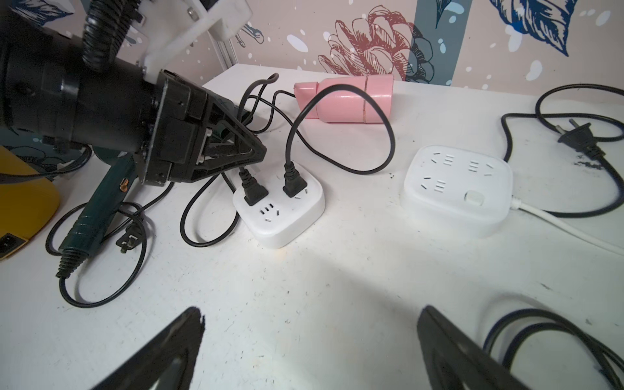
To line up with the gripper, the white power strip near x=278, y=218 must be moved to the right in this image.
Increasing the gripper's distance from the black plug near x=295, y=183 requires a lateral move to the right.
